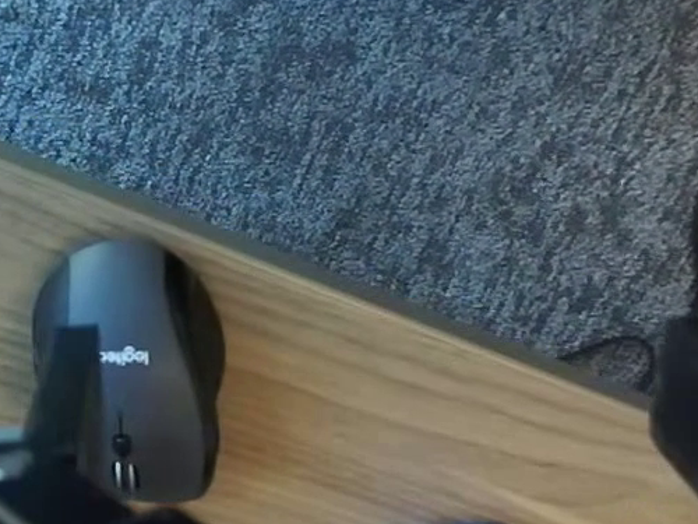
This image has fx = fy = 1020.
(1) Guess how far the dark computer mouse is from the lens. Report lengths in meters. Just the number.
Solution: 0.333
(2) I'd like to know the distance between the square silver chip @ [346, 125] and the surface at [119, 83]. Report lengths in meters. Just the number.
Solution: not found
